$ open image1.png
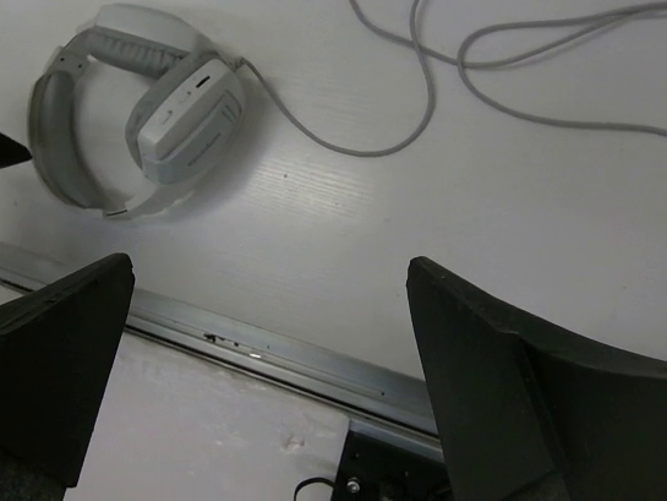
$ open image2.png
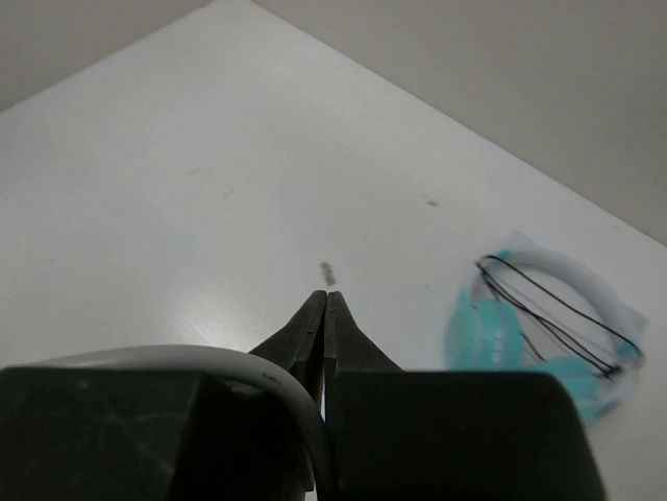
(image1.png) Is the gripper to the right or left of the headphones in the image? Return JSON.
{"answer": "right"}
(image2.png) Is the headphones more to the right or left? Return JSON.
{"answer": "right"}
